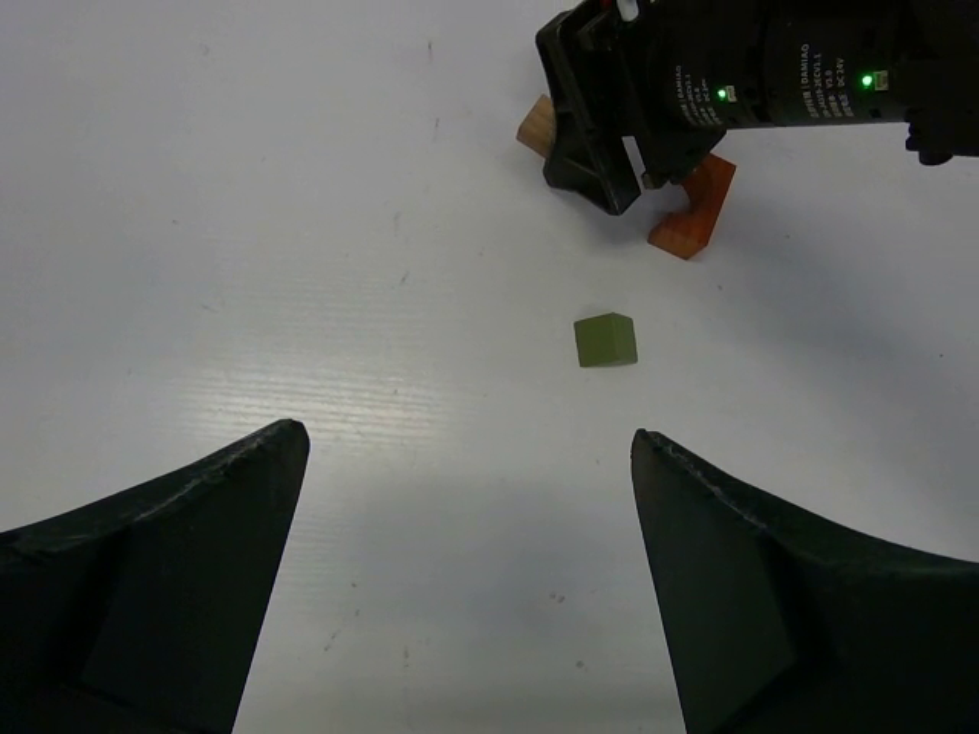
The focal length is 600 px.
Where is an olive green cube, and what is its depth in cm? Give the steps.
Position in the image: (604, 340)
Edges: (577, 344), (635, 336)
Span in the image = sqrt((635 - 577)^2 + (344 - 336)^2) = 59 px
Real span: about 3.7 cm
Distance = focal length * real span / span in the image = 600 * 3.7 / 59 = 37.6 cm
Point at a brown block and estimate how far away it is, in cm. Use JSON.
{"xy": [534, 126], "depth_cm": 37.9}
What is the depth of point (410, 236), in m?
0.373
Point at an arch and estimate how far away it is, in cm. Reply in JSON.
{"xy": [692, 214], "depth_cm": 36.9}
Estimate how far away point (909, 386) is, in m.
0.402
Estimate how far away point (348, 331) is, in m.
0.360
